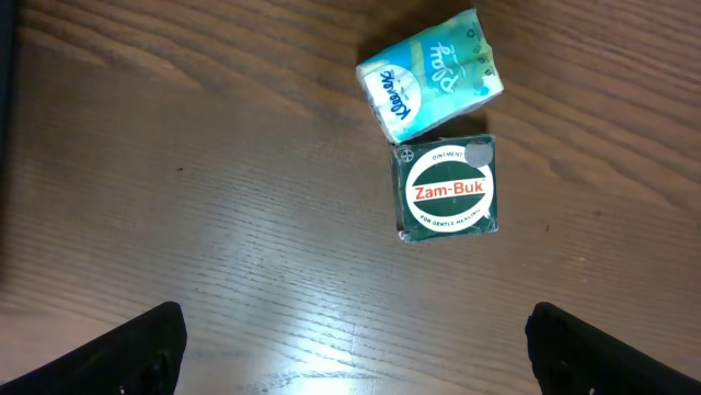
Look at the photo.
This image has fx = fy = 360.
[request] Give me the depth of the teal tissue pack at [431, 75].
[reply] 0.202 metres
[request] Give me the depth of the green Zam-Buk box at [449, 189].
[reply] 0.224 metres
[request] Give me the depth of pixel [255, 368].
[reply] 0.271 metres
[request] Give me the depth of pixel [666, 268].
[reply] 0.267 metres
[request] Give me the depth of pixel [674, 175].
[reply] 0.253 metres
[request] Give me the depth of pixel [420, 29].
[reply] 0.227 metres
